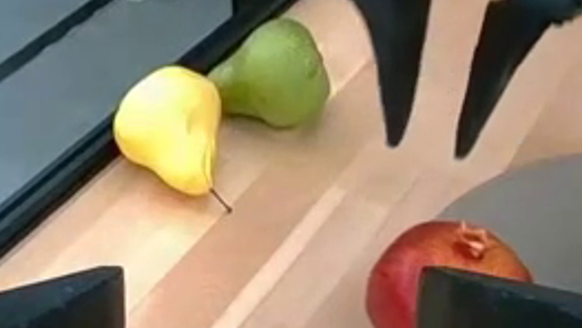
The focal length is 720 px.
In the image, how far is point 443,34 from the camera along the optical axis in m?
0.749

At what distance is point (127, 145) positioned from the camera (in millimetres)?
516

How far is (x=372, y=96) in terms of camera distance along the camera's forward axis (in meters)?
0.665

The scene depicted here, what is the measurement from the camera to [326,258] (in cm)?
50.8

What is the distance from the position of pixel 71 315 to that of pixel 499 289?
0.168 feet

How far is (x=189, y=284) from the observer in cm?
47.9

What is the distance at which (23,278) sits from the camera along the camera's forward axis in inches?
18.70

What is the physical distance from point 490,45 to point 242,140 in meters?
0.321

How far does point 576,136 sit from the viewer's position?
0.613 metres

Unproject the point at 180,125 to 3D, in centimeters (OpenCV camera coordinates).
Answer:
(-7.9, -2.7, 50.3)

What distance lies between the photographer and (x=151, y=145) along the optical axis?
503mm

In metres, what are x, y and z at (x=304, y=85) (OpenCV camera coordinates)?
(0.008, -0.061, 0.566)

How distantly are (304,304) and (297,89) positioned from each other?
0.176 meters

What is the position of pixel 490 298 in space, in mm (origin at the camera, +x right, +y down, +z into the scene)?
(24, 16, 90)

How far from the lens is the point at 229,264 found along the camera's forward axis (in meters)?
0.497
